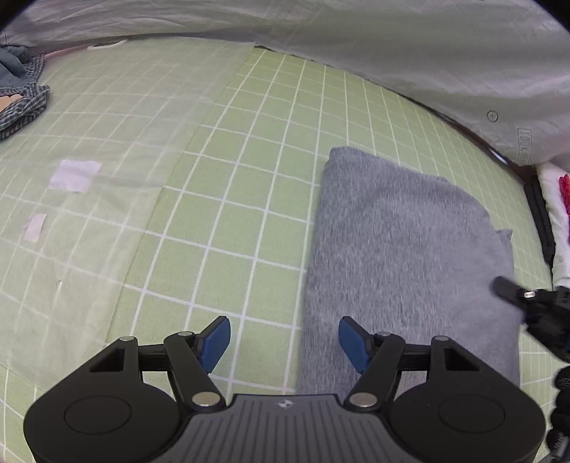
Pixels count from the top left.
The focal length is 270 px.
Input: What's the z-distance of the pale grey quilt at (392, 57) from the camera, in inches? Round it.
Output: The depth is 14 in.
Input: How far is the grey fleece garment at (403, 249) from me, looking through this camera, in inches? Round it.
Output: It's roughly 9 in from the lens.
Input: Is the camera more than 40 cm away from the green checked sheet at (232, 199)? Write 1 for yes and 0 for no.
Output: 0
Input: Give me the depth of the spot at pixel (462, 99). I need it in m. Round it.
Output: It's 0.37 m away.
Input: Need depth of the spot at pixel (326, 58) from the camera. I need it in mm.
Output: The camera is 394 mm from the spot at pixel (326, 58).
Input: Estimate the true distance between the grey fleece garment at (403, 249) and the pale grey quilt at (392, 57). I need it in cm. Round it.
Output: The distance is about 40 cm.
